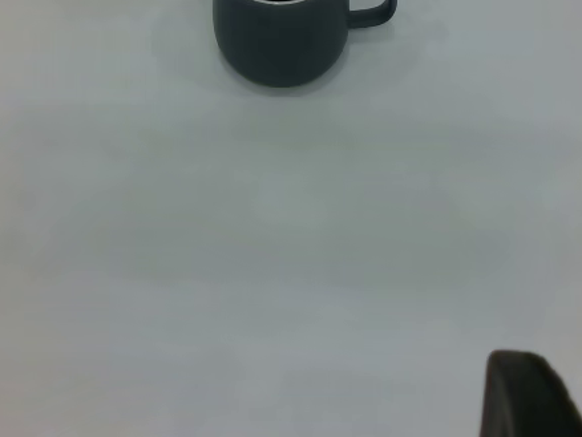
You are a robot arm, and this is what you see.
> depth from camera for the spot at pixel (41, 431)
approx. 460 millimeters
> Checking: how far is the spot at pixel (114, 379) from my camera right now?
approx. 474 millimeters
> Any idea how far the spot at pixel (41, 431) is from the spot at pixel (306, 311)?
approx. 166 millimeters
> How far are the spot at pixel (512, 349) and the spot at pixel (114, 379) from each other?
approx. 236 millimeters
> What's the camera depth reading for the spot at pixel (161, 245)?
approx. 513 millimeters
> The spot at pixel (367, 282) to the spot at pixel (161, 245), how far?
approx. 132 millimeters
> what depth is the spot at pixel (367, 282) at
approx. 507 millimeters
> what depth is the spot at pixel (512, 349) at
approx. 492 millimeters
